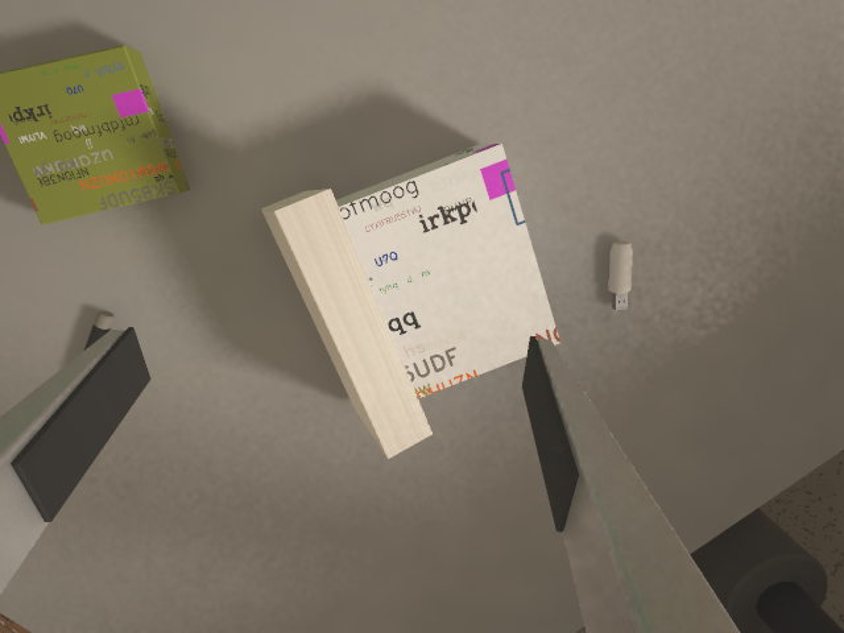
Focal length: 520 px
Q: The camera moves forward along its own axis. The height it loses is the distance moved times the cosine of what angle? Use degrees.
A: 19°
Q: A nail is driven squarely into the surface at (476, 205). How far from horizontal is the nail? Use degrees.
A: 90°
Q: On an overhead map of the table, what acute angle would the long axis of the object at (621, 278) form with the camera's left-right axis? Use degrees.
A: 86°
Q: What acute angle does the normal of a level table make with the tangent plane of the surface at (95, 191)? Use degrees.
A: 90°
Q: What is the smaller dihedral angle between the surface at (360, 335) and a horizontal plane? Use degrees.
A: 15°
